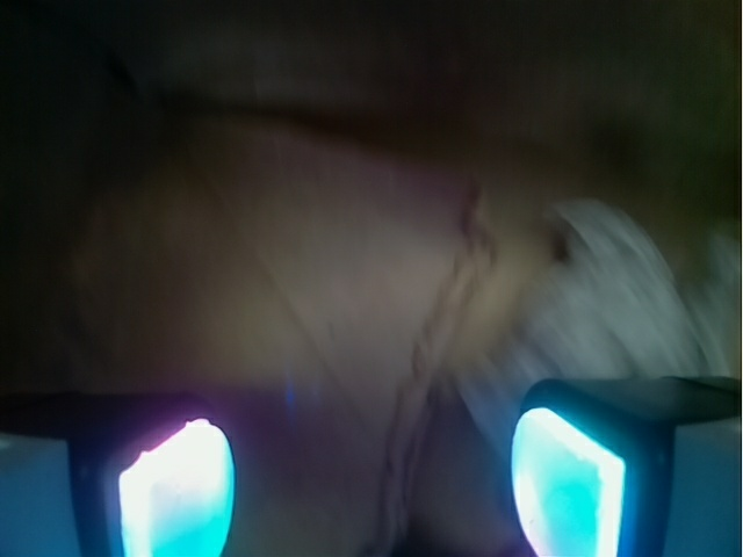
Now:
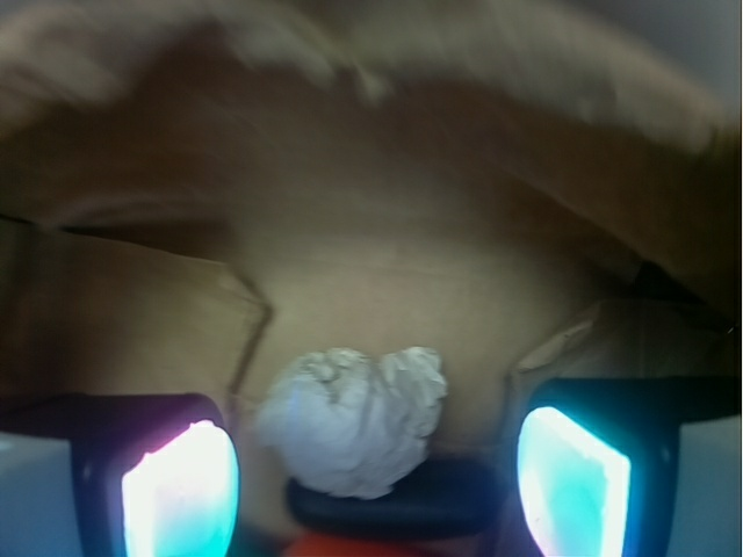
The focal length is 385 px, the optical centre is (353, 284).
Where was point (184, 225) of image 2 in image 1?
[363, 115]
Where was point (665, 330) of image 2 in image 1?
out of view
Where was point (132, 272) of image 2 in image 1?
[278, 182]
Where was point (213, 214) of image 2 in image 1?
[416, 101]
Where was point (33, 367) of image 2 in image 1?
[104, 319]
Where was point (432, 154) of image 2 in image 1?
out of view
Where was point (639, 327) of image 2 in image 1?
out of view
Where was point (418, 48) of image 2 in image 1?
out of view
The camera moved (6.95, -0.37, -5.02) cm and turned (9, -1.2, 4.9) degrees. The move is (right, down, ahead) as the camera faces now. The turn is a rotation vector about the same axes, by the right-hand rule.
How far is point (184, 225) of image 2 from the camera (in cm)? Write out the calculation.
In image 1: (363, 115)
Lens distortion: small
Without the rotation = (363, 115) rotated by (-9, 1.2, -4.9) degrees = (359, 182)
Parallax in x = 359 - 184 = 175 px
Pixels from centre = 359 - 353 = 6 px
Depth = (focal length × move right - pixels from centre × move ahead) / parallax = (385 × 6.95 - 6 × (-5.02)) / 175 = (2675.75 - (-30.12)) / 175 = 2705.87 / 175 = 15.5 cm
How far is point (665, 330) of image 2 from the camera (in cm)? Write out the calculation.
In image 1: out of view, so can't triangulate
Depth by eye ≈ 12.6 cm
